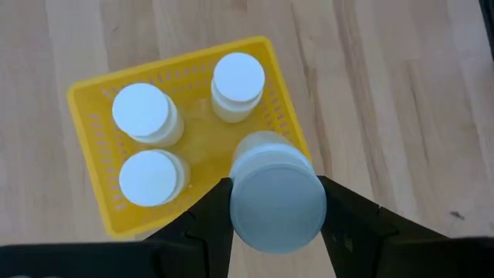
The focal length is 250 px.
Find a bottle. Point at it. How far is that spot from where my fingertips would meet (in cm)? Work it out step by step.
Where the fingertips would meet: at (272, 185), depth: about 11.0 cm
Bottle: at (275, 198), depth: about 9.1 cm
Ahead = object depth - fingertip depth = 9.1 - 11.0 = -1.9 cm
Right of the fingertips: about 0.0 cm
Down from the fingertips: about 0.2 cm
Total distance = sqrt(ahead^2 + right^2 + down^2) = sqrt((-1.9)^2 + 0.0^2 + 0.2^2) = 1.9 cm
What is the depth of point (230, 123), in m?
0.241
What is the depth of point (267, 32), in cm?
25.9
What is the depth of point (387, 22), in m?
0.281
